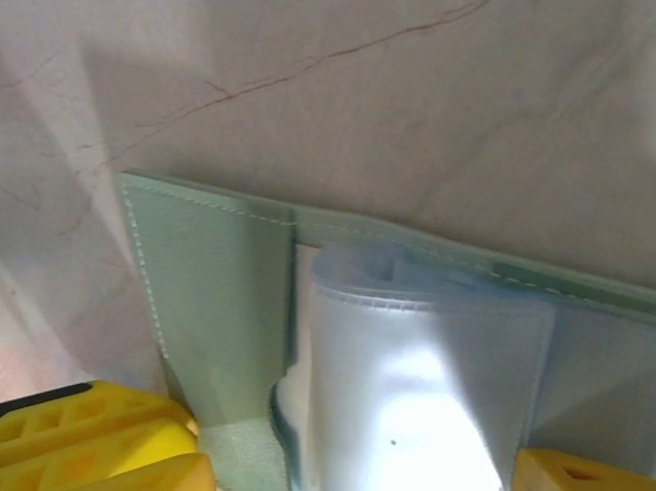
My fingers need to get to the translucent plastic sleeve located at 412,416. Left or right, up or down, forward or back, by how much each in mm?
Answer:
Right 10 mm; up 8 mm; forward 8 mm.
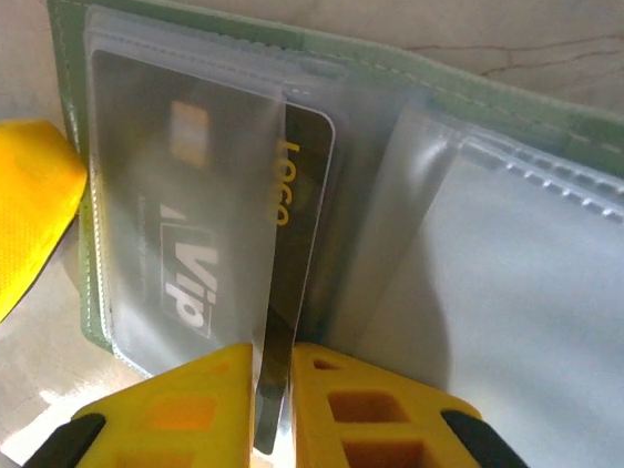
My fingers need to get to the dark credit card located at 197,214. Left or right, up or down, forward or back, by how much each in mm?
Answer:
Left 15 mm; up 30 mm; forward 13 mm.
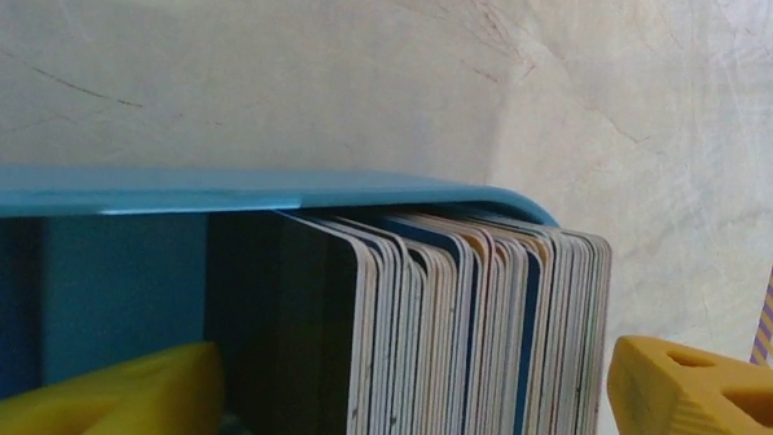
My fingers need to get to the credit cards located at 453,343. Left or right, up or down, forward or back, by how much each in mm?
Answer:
Right 5 mm; up 22 mm; back 17 mm.
